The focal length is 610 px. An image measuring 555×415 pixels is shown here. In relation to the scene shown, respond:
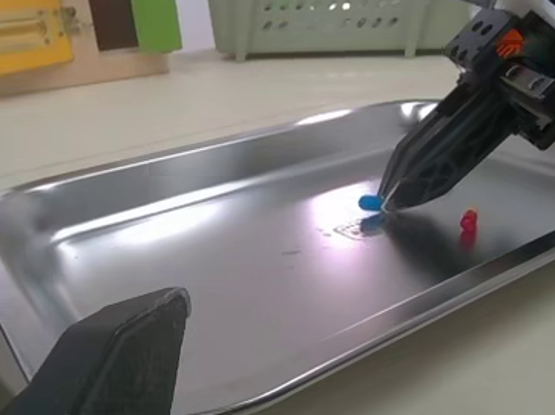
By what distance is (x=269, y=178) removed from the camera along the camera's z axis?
0.348 m

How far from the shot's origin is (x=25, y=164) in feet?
1.361

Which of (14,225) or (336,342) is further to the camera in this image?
(14,225)

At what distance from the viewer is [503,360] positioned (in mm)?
176

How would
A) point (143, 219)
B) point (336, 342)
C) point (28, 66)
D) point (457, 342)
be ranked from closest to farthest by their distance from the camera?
point (336, 342)
point (457, 342)
point (143, 219)
point (28, 66)

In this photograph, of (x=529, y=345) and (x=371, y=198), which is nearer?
(x=529, y=345)

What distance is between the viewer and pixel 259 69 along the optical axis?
673 millimetres

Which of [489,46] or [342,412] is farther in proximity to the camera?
[489,46]

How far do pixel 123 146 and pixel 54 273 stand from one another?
19.1cm

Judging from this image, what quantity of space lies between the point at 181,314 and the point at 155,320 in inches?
0.53

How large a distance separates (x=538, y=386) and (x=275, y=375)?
0.079 meters

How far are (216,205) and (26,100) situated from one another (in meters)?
0.362

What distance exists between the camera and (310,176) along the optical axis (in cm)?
35.0

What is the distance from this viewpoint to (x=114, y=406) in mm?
71

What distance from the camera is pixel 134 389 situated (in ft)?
0.254

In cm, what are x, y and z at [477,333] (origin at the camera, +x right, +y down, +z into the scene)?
(6.6, 4.1, 19.1)

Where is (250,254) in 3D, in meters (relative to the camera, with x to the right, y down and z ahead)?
(-0.011, 0.021, 0.262)

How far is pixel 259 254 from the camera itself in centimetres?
26.1

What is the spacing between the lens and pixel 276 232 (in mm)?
282

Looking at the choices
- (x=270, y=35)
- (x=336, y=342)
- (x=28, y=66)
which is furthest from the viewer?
(x=270, y=35)

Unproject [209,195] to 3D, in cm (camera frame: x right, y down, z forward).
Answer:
(-3.5, -0.6, 33.0)

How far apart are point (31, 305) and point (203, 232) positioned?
0.110 meters

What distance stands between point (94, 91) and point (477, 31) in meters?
0.451
